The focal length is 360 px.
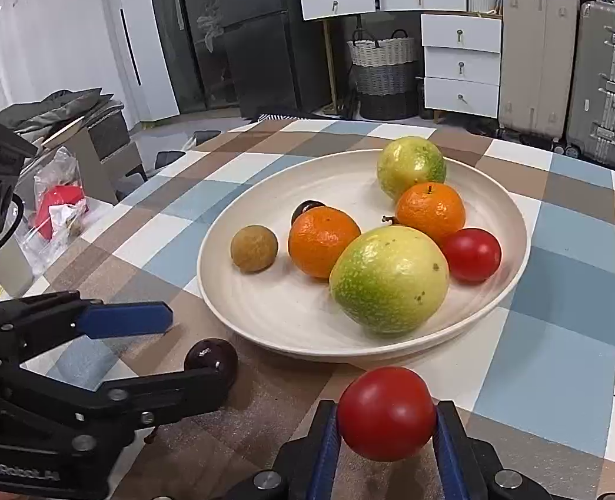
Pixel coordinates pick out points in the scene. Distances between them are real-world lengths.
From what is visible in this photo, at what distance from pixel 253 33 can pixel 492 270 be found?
2.520 m

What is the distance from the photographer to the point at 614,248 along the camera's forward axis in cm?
22.2

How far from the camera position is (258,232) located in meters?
0.262

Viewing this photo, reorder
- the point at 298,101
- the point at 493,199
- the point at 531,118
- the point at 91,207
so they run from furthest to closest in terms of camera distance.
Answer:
the point at 298,101, the point at 531,118, the point at 91,207, the point at 493,199

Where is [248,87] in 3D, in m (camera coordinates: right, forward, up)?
(-0.486, 2.482, 1.213)

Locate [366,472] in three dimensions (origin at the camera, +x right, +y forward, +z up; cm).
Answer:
(2.5, 14.5, -10.4)

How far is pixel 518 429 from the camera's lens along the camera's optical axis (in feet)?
0.459

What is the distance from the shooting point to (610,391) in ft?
0.448

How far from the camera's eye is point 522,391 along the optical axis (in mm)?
155

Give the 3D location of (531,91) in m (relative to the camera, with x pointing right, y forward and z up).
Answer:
(1.033, 1.435, 0.861)

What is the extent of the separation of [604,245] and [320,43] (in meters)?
2.411

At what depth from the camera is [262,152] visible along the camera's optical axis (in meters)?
0.484

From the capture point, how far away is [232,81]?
8.776ft

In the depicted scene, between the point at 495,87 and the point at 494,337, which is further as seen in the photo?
the point at 495,87

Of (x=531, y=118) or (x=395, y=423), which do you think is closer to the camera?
(x=395, y=423)

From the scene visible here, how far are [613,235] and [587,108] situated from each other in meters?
1.605

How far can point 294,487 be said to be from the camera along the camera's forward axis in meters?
0.071

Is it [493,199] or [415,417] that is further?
[493,199]

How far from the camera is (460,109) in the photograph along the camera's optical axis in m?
1.768

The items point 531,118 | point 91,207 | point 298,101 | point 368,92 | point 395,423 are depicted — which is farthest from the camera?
point 298,101

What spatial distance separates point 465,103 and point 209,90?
2.167 metres
